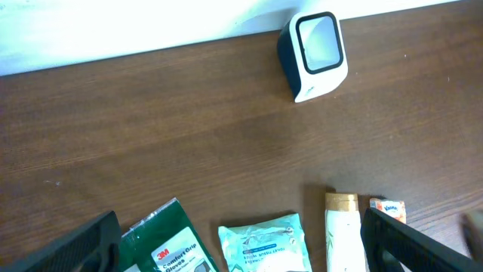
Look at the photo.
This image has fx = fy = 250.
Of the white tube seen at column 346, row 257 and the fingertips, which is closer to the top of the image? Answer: The fingertips.
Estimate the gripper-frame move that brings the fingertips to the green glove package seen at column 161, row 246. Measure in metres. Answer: 0.11 to the left, then 0.21 down, then 0.16 forward
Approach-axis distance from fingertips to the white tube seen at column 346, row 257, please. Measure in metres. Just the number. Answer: 0.17
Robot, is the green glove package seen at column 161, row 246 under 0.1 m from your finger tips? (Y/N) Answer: N.
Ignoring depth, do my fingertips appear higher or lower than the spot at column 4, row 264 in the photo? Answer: Higher.
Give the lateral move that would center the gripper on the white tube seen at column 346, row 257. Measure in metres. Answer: 0.15 to the right
